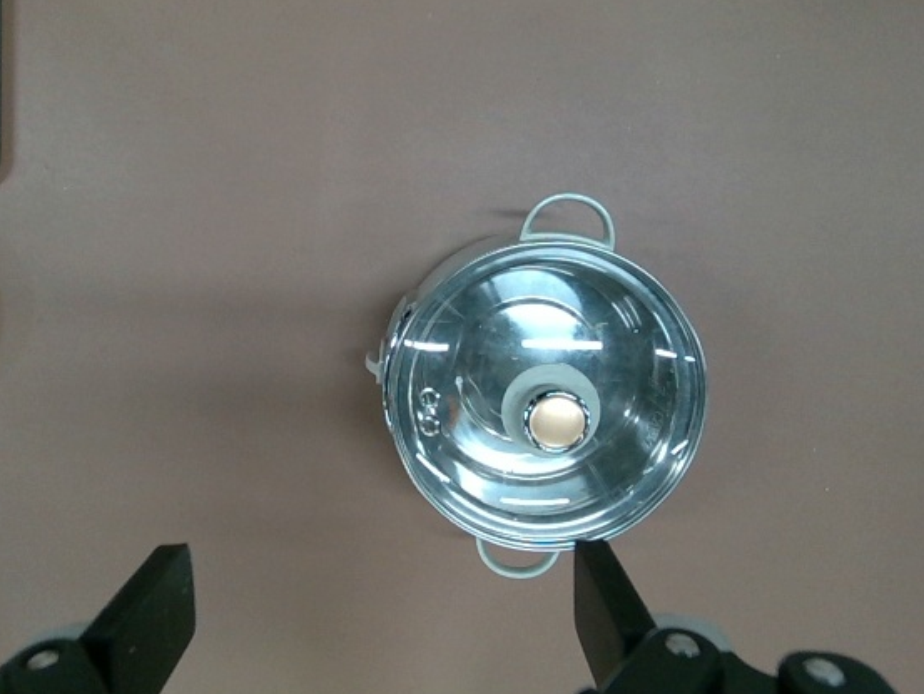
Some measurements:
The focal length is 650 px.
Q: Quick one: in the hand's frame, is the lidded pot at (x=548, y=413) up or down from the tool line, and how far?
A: down: 3.7 centimetres
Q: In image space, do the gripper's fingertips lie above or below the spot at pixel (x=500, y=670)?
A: above
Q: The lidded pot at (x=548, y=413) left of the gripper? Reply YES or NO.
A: NO
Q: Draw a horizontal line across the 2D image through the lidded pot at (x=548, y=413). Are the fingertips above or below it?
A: below
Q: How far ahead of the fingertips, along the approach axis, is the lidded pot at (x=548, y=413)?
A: 26.9 centimetres
